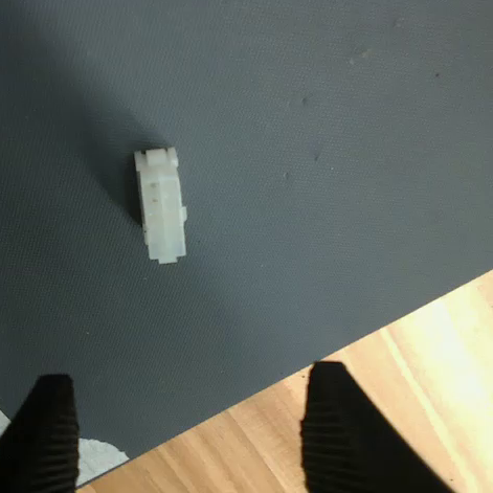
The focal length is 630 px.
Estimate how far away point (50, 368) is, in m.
0.205
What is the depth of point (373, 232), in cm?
19.1
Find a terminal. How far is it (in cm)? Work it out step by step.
Location: (160, 205)
Opposite edges: (156, 149), (170, 262)
Size in pixels = √((170 − 156)² + (262 − 149)²) = 114 px
Real size ≈ 3.0 cm
Distance from the camera = focal length × real size ÷ size in pixels = 630 × 3.0 ÷ 114 = 16.6 cm
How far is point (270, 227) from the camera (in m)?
0.189
